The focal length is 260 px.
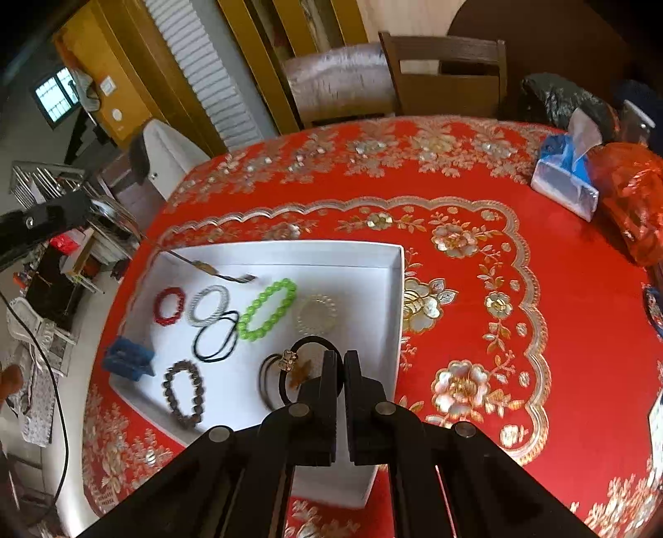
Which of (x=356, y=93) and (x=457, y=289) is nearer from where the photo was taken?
(x=457, y=289)

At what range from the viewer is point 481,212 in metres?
0.249

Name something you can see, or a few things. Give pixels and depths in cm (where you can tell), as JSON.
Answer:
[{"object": "clear bracelet", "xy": [316, 314]}, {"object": "blue clip", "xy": [128, 358], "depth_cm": 22.3}, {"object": "green bead bracelet", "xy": [268, 309]}, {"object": "dark bead bracelet", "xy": [184, 392]}, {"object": "red embroidered tablecloth", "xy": [476, 269], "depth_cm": 21.8}, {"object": "white shallow box", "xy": [395, 289]}]

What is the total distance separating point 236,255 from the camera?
28.0 cm

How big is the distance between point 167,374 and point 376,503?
0.251 meters

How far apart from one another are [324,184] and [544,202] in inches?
12.10

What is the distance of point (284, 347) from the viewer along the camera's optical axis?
226mm

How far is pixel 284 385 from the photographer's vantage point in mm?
208

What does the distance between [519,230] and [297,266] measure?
0.253 metres

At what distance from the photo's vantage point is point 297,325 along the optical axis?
23.4 cm

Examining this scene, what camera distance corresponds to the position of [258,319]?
24.8cm

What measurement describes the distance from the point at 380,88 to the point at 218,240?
2.370 ft

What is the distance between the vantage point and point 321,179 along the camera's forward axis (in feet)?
1.118

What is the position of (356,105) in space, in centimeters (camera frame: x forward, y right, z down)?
(69.0, 7.7, -63.7)

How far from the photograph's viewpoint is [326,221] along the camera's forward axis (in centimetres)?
29.5

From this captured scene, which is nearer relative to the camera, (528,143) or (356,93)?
(528,143)

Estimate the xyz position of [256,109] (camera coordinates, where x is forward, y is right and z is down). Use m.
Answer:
(0.847, -0.332, -0.792)

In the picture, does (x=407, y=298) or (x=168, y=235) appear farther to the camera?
(x=168, y=235)
